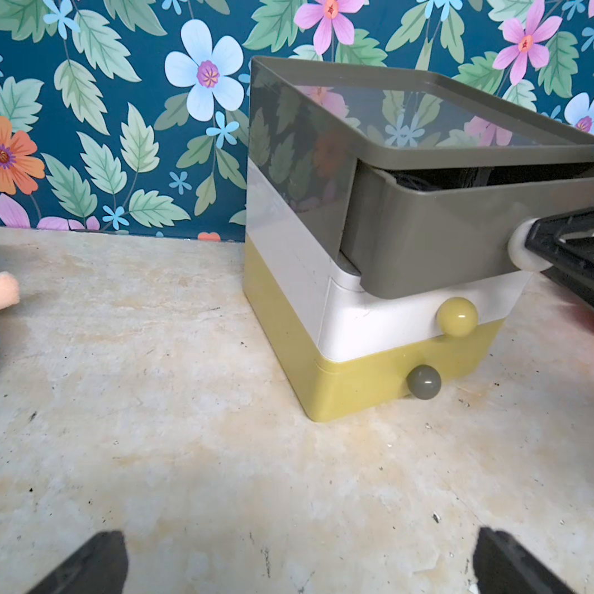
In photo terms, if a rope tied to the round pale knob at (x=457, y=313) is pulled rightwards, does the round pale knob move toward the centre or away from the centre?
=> away from the centre
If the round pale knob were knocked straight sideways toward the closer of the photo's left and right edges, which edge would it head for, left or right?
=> right
